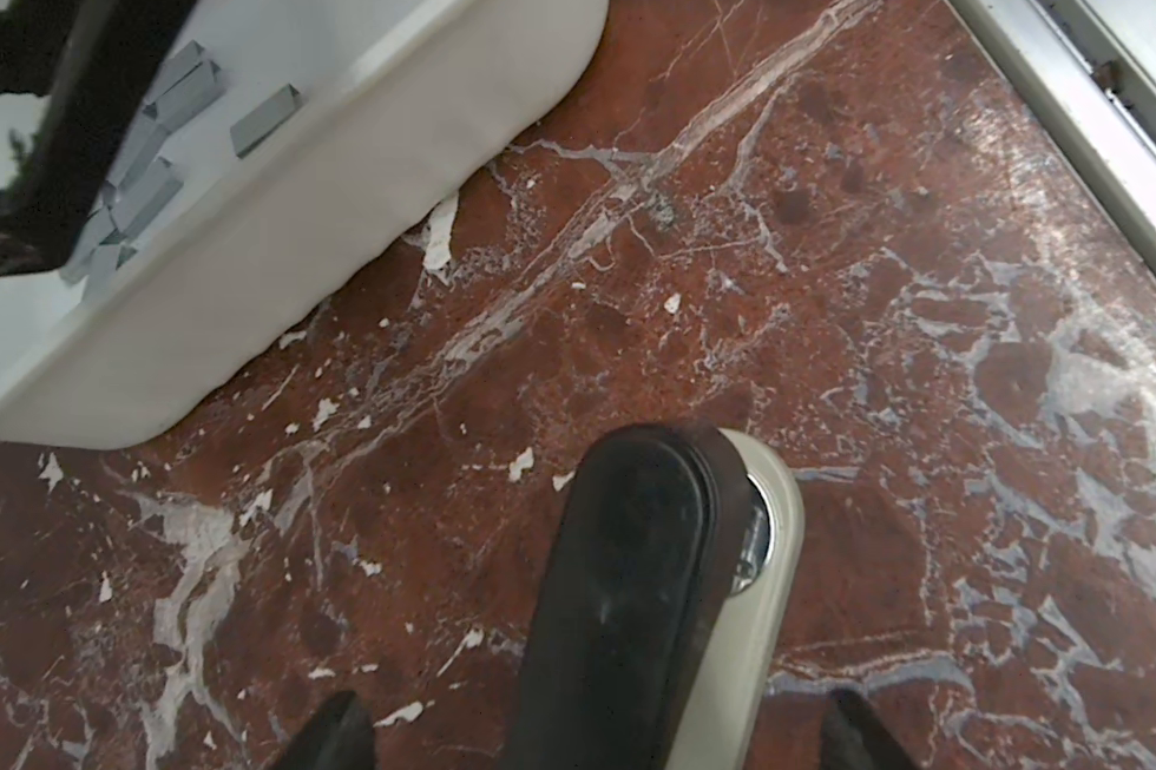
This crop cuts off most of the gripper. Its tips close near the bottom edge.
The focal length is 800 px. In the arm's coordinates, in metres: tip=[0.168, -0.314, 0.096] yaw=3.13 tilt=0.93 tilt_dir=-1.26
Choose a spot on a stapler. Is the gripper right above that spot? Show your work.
Stapler: pixel (632, 555)
Where the gripper would land: (675, 716)
Error right in the picture ≈ -0.004 m
Error up in the picture ≈ 0.022 m
Picture right, in the arm's axes = (cos(yaw), sin(yaw)) = (cos(3.13), sin(3.13)) = (-1.000, 0.012)
Picture up, in the arm's axes = (-sin(yaw), cos(yaw)) = (-0.012, -1.000)
Move = error right × picture right + error up × picture up = -0.004 × (-1.000, 0.012) + 0.022 × (-0.012, -1.000) = (0.004, -0.022) m
Goal = tip + move = (0.168, -0.314) + (0.004, -0.022) = (0.172, -0.336) m
Distance to move = √(0.004² + (-0.022)²) = 0.022 m
Lined up (within 0.02 m)? 0.022 ≥ 0.02, so no
